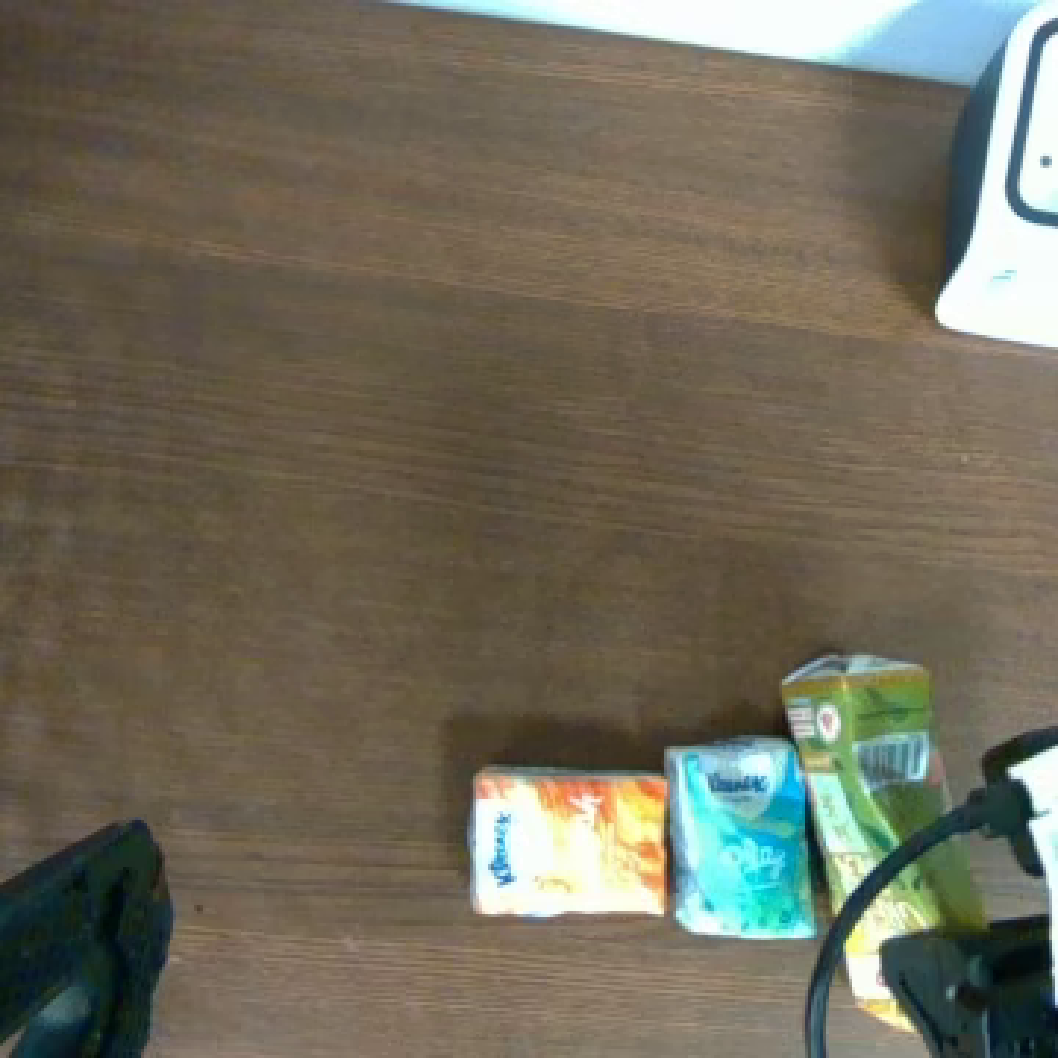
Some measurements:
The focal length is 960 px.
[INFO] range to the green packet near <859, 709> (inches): 14.3
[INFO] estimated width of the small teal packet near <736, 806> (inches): 2.0
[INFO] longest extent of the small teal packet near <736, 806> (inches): 2.8
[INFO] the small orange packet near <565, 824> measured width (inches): 2.9
